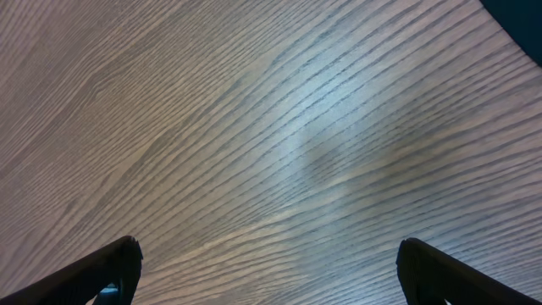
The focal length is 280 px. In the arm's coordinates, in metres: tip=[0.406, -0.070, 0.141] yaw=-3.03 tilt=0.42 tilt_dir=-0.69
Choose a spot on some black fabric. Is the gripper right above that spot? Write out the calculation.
Black fabric: at (523, 24)
Spot straight below the gripper: (320, 170)
Error right in the image: about 0.130 m
Error up in the image: about 0.107 m
Image right, in the arm's axes = (cos(yaw), sin(yaw)) = (cos(-3.03), sin(-3.03)) = (-0.994, -0.111)
Image up, in the arm's axes = (-sin(yaw), cos(yaw)) = (0.111, -0.994)
Move = error right * image right + error up * image up = 0.130 * (-0.994, -0.111) + 0.107 * (0.111, -0.994) = (-0.117, -0.121) m
New position = tip + move = (0.406, -0.070) + (-0.117, -0.121) = (0.289, -0.191) m
Length of the move = sqrt((-0.117)^2 + (-0.121)^2) = 0.168 m
Lined up (within 0.02 m)? 0.168 >= 0.02, so no
